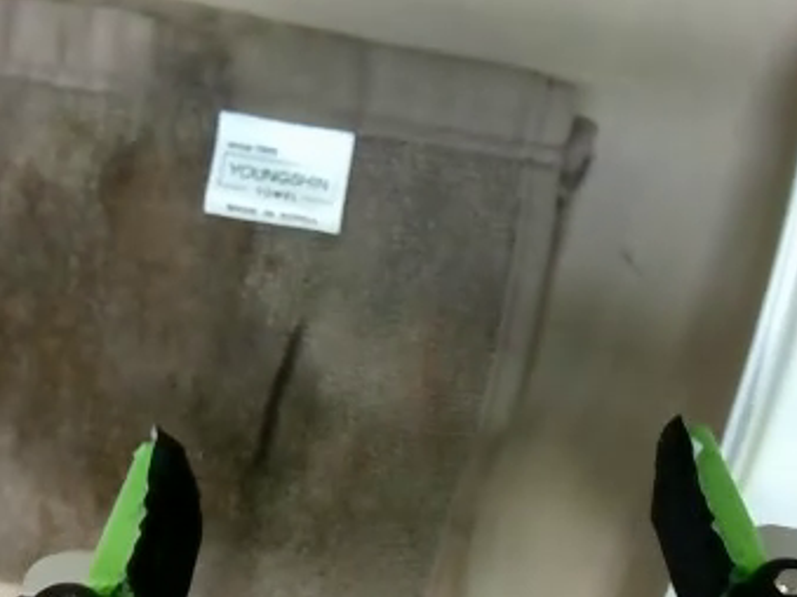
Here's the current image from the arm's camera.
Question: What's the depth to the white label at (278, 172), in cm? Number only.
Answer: 18.8

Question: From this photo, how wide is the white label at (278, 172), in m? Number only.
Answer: 0.031

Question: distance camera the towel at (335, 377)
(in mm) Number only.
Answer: 191

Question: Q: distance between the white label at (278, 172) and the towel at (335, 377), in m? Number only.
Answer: 0.048

